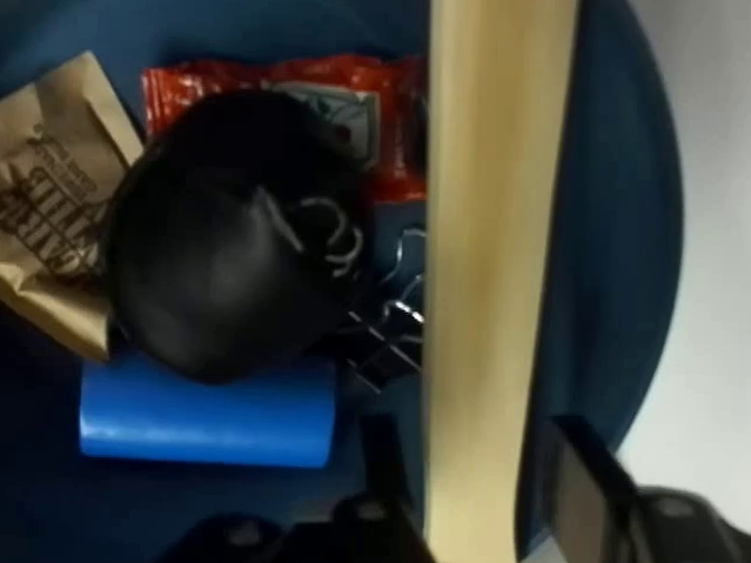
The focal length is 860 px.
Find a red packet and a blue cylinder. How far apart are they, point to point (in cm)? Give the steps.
Red packet: pixel (272, 78), depth ≈ 18.7 cm
Blue cylinder: pixel (206, 415), depth ≈ 19.8 cm
Gap across the image ≈ 7.6 cm
Depth gap = 19.8 - 18.7 = 1.1 cm
Distance = sqrt(gap across the image^2 + depth gap^2) = sqrt(7.6^2 + 1.1^2) = 7.7 cm
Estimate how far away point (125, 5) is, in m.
0.183
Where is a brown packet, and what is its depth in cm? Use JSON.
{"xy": [18, 200], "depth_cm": 18.7}
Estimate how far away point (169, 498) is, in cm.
21.0
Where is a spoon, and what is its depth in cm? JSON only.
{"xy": [491, 241], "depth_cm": 14.4}
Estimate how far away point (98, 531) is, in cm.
20.0
